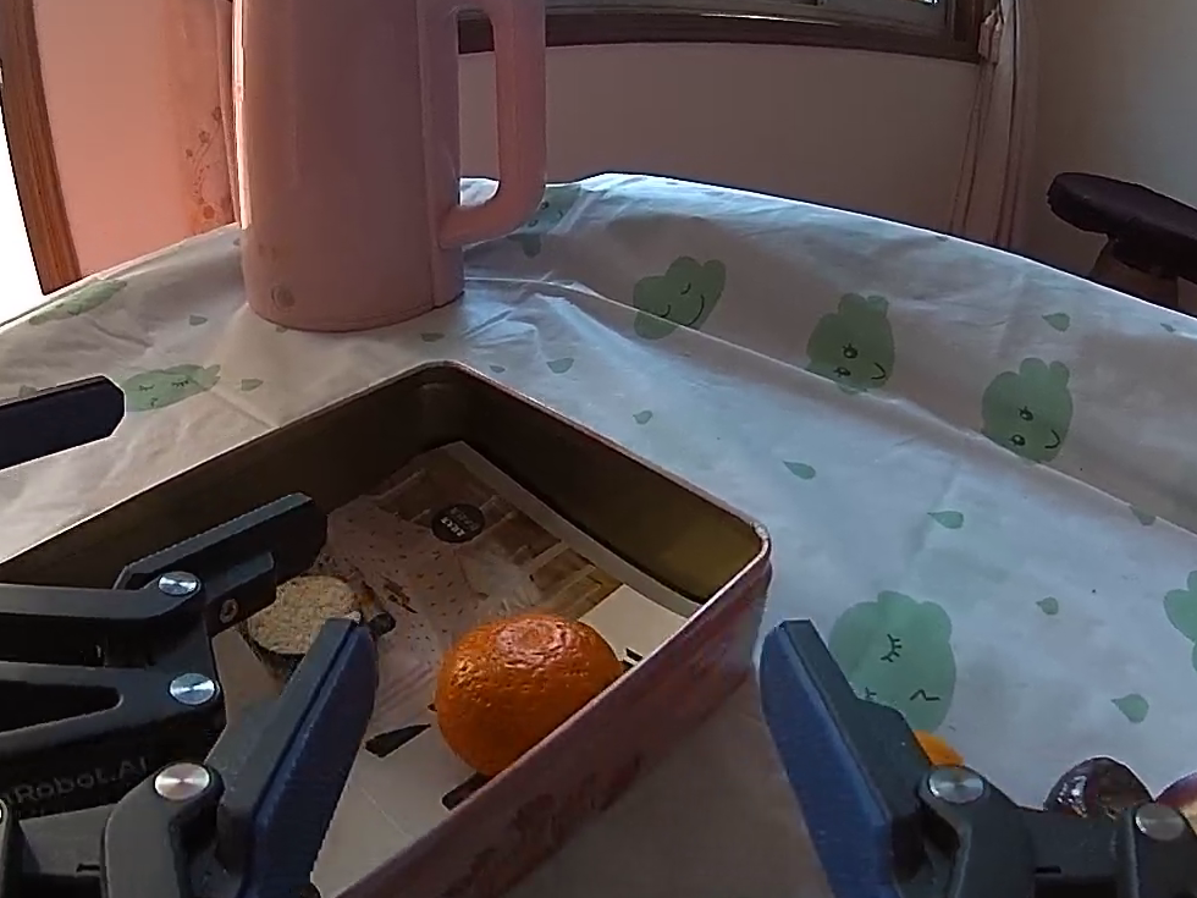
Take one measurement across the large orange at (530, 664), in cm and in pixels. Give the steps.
Physical span ~ 4.5 cm
Edges: (442, 735), (583, 622)
Apparent span = sqrt((583 - 442)**2 + (735 - 622)**2) = 181 px
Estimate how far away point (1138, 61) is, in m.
1.553
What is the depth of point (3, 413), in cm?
15.5
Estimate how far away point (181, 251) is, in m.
0.463
